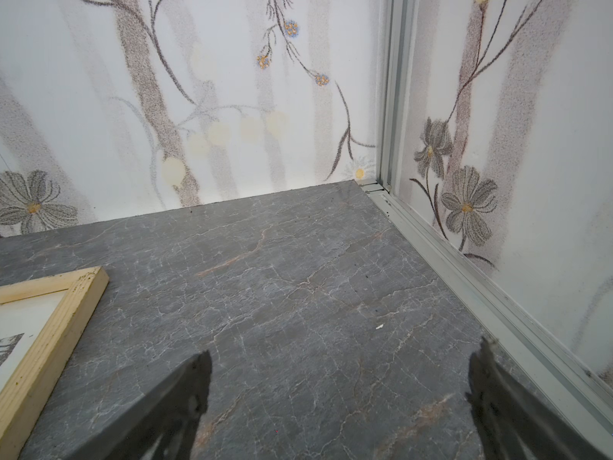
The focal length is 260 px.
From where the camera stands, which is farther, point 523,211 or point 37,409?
point 523,211

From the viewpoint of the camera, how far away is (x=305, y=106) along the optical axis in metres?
0.464

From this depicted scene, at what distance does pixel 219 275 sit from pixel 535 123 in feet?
1.234

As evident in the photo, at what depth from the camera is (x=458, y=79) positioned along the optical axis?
31.6 centimetres

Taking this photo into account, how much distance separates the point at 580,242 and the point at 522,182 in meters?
0.077

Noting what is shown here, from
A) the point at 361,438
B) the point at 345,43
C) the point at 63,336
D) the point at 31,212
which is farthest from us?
the point at 31,212

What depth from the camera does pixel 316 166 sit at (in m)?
0.518

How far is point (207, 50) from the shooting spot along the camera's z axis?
1.322 ft

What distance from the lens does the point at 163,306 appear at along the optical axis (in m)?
0.295

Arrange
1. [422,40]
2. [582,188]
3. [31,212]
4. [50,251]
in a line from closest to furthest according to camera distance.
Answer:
[582,188] < [422,40] < [50,251] < [31,212]

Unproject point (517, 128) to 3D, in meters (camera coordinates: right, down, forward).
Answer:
(0.229, -0.104, 0.253)

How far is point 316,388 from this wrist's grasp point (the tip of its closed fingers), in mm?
134

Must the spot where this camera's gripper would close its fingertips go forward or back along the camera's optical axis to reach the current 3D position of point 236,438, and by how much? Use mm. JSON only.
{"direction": "forward", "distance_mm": 97}

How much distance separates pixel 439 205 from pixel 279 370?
33.5 cm

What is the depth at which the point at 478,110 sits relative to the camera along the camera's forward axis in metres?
0.297

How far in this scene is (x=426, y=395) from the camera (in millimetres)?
194

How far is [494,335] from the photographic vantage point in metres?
0.220

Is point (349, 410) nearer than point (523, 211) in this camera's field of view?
Yes

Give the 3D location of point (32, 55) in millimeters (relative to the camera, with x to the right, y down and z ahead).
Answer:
(-351, -211, 376)

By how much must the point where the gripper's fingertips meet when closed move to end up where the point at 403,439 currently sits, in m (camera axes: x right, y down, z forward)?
(0.056, 0.087, 0.081)

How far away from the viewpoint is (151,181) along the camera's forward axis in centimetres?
47.3

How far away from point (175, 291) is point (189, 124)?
26.7cm

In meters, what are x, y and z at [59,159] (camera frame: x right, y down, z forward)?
(-0.365, -0.100, 0.435)

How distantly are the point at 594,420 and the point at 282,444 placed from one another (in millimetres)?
234

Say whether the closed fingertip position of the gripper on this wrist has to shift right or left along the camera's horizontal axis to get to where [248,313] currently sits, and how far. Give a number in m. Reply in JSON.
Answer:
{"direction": "left", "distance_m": 0.068}

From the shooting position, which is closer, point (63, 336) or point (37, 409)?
point (37, 409)

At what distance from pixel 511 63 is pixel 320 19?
0.966 feet
